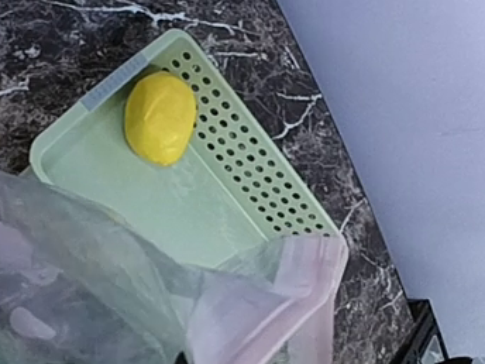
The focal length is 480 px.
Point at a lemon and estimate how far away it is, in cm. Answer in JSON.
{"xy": [162, 99], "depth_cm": 42.2}
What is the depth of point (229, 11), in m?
0.655
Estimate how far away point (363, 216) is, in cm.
68.4
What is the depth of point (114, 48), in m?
0.489
